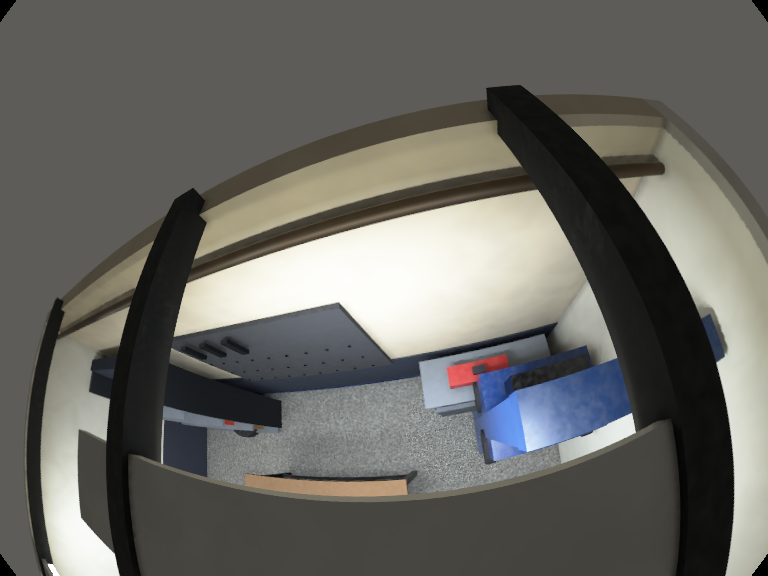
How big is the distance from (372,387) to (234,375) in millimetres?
1706

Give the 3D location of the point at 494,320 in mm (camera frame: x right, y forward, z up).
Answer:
(853, 2051, -251)

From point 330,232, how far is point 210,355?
194.6cm

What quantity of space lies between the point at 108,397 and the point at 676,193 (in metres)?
5.027

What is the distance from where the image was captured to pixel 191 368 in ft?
8.523

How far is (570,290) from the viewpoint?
1759 mm

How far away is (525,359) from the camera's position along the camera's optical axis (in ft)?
7.056

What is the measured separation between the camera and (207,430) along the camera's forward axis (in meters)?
3.629

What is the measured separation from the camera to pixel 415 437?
297.3cm

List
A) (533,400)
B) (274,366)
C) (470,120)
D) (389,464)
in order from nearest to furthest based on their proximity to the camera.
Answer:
1. (533,400)
2. (470,120)
3. (274,366)
4. (389,464)

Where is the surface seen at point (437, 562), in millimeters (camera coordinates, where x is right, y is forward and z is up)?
(67, 227, -343)

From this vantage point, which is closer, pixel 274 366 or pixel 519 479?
pixel 519 479

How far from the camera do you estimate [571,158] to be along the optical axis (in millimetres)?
451

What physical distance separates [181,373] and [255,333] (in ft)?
3.952

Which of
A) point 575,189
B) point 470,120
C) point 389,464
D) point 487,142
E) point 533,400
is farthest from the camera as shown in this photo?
point 389,464

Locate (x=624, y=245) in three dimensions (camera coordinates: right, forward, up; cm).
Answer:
(39.2, 33.7, 6.9)

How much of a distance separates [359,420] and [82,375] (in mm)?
3616

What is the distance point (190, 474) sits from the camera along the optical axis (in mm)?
376

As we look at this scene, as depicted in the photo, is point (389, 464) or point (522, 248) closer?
point (522, 248)

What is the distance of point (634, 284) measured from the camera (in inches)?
12.10

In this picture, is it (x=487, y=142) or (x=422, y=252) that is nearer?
(x=487, y=142)

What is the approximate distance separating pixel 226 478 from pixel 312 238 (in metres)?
4.388

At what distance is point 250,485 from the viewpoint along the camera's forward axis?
7.525 ft
